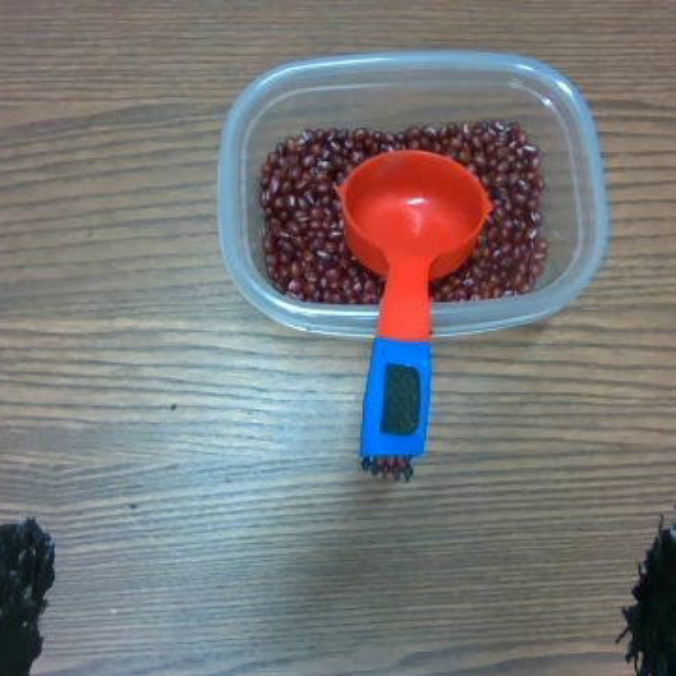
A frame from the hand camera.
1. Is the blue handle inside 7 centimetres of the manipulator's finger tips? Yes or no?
no
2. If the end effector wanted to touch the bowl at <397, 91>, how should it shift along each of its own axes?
right by 1.8 centimetres / up by 5.8 centimetres / forward by 21.7 centimetres
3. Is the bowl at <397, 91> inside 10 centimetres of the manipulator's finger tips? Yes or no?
no
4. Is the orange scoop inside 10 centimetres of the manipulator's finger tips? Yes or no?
no
